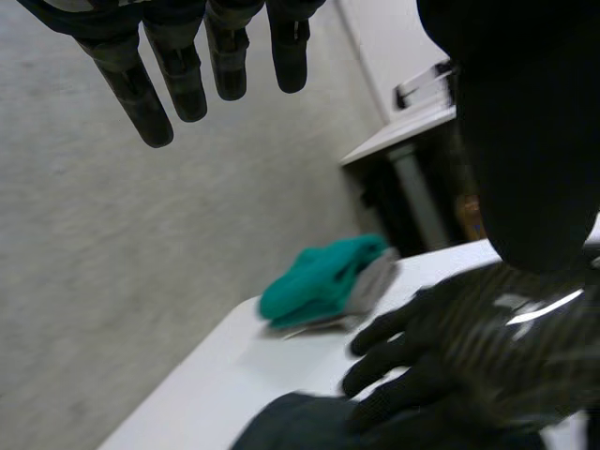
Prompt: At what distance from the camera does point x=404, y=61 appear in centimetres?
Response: 228.8

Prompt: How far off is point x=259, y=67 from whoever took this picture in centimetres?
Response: 137.7

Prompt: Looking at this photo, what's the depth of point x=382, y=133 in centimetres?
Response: 213.2

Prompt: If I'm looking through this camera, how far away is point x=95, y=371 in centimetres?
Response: 63.6

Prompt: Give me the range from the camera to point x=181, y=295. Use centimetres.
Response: 82.6

